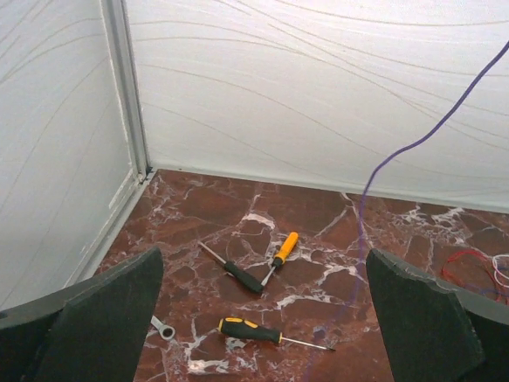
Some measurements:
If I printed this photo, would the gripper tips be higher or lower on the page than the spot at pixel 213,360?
higher
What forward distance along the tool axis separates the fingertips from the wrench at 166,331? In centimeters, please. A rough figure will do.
approx. 9 centimeters
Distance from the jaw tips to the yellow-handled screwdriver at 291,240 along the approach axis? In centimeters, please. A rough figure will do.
approx. 25 centimeters
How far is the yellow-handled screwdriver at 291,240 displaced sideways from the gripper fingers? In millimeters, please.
right 50 millimeters
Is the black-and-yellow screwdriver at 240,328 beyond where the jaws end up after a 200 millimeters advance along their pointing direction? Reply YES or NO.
NO
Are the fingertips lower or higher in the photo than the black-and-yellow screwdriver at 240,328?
higher
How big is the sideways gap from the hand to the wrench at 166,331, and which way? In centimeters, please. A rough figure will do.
left 13 centimeters
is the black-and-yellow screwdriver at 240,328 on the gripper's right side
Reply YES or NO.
NO
